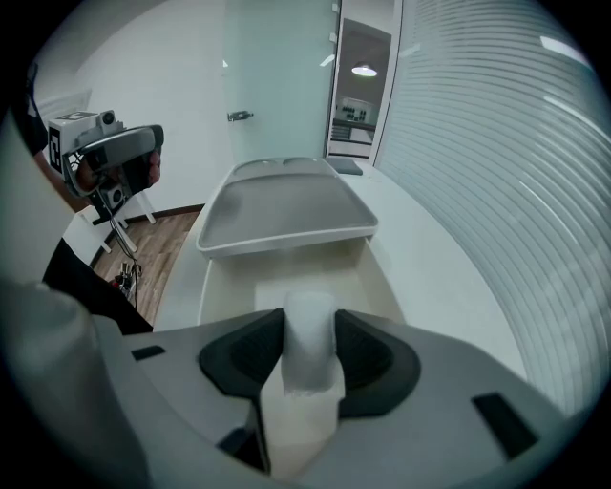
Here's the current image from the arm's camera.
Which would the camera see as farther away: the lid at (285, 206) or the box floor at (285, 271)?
The box floor
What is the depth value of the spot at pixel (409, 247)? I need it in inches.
About 9.1 in
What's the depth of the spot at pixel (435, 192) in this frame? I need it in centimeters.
About 32.6 cm
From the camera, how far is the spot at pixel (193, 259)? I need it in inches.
About 7.8 in
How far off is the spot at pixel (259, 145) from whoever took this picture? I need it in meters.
About 1.137 m
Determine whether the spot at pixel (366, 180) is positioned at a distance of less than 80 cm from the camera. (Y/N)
Y
